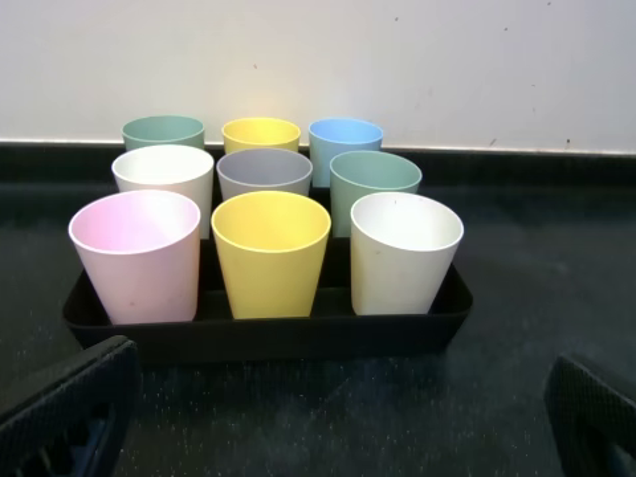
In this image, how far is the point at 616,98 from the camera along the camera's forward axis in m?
0.524

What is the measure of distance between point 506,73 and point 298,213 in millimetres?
334

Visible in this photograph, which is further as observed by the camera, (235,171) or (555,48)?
(555,48)

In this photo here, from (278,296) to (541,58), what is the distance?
422 millimetres

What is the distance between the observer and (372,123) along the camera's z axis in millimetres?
514

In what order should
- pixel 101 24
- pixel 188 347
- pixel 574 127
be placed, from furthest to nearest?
1. pixel 574 127
2. pixel 101 24
3. pixel 188 347

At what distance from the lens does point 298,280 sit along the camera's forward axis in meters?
0.282

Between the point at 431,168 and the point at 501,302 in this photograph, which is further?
the point at 431,168

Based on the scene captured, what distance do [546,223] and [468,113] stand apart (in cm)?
16.0

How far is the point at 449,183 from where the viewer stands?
1.824 ft

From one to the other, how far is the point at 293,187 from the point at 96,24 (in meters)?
0.281

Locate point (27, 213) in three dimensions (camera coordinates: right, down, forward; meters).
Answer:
(-0.307, -0.026, 0.451)

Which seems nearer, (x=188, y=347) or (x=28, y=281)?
(x=188, y=347)

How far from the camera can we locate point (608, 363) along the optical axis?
0.311 metres

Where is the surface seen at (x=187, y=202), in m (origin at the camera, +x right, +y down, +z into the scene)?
(-0.090, -0.025, 0.298)

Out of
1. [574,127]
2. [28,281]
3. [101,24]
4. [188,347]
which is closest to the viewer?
[188,347]

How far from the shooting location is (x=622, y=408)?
0.073 meters

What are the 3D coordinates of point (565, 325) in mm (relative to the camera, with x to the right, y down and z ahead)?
(200, 70, 344)

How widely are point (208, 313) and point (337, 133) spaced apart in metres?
0.256

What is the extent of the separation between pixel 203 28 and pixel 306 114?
140 millimetres

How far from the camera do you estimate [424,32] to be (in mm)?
456

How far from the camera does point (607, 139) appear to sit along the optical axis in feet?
1.816

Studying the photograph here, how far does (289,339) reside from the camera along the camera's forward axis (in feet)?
0.953
